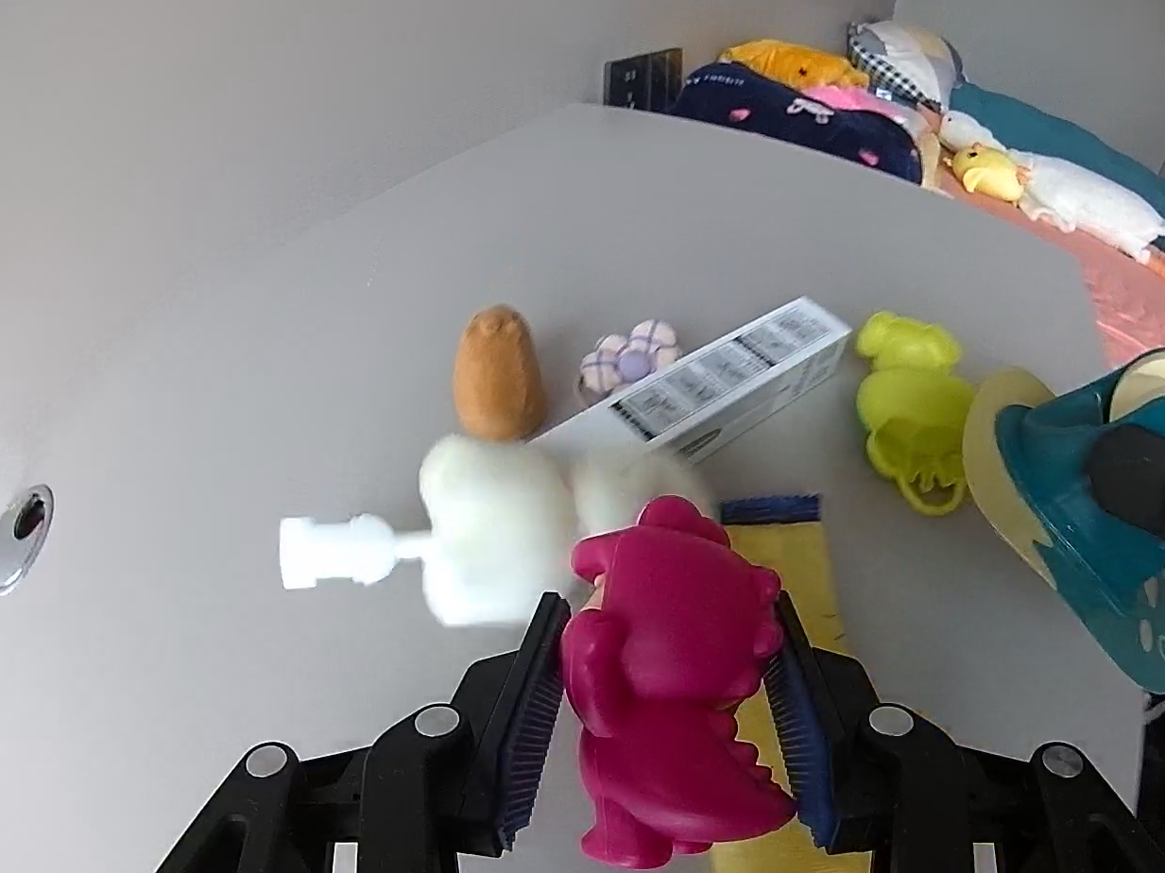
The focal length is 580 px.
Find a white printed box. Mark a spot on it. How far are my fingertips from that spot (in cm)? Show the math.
Where the fingertips would meet: pixel (669, 631), depth ~ 13.1 cm
White printed box: pixel (722, 385), depth ~ 19.1 cm
Forward = object depth - fingertip depth = 19.1 - 13.1 = 6.0 cm
Right of the fingertips ~ 1.7 cm
Down from the fingertips ~ -6.6 cm
Total distance = sqrt(forward**2 + right**2 + down**2) = sqrt(6.0**2 + 1.7**2 + (-6.6)**2) = 9.1 cm
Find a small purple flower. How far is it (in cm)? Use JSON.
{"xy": [632, 356], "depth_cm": 21.5}
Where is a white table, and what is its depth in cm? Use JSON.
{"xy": [193, 682], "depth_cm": 13.0}
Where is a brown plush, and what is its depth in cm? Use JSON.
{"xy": [500, 375], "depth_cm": 17.6}
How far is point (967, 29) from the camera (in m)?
1.855
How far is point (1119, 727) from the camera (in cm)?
14.5
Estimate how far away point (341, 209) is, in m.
0.319
